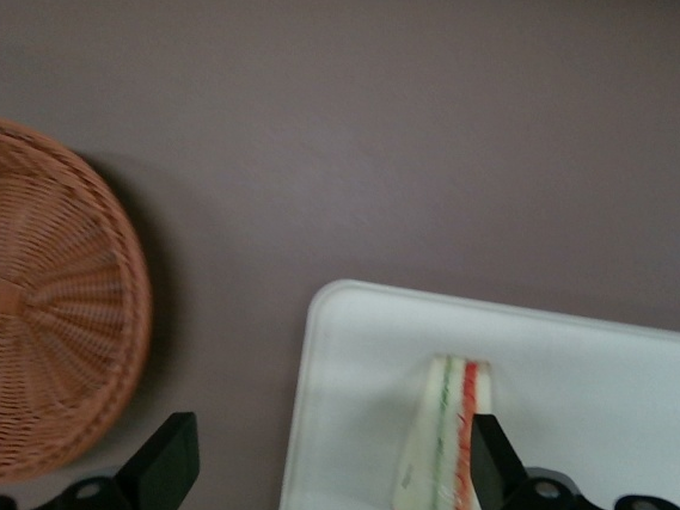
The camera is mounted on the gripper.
(1) I'd like the distance from the camera to the cream tray seen at column 608, row 373. (in m) Reply in plain English.
Solution: The distance from the camera to the cream tray seen at column 608, row 373 comes out to 0.391m.
(2) I'd like the distance from the camera to the reddish-brown basket seen at column 54, row 326. (in m) Reply in plain English.
Solution: The distance from the camera to the reddish-brown basket seen at column 54, row 326 comes out to 0.403m.
(3) I'd like the distance from the camera to the sandwich seen at column 442, row 456. (in m) Reply in plain English.
Solution: The distance from the camera to the sandwich seen at column 442, row 456 comes out to 0.402m.
(4) I'm aiming for the reddish-brown basket seen at column 54, row 326: left or right from here? Reply in plain English.
Solution: The lateral correction needed for the reddish-brown basket seen at column 54, row 326 is to the left.
(5) Is the cream tray seen at column 608, row 373 sitting left or right of the fingertips? Reply in plain English.
Solution: For alignment with the cream tray seen at column 608, row 373, the direction of travel is right.
(6) in my own camera frame should I move up or down so I'm pointing straight at the sandwich seen at column 442, row 456
Reply in plain English.
Solution: For pointing at the sandwich seen at column 442, row 456, the required shift in the wrist image is down.
(7) distance left right from fingers to the sandwich seen at column 442, row 456 (m)? Reply in plain English.
Solution: I need to move sideways to line up with the sandwich seen at column 442, row 456, and the move is 0.074m to the right.
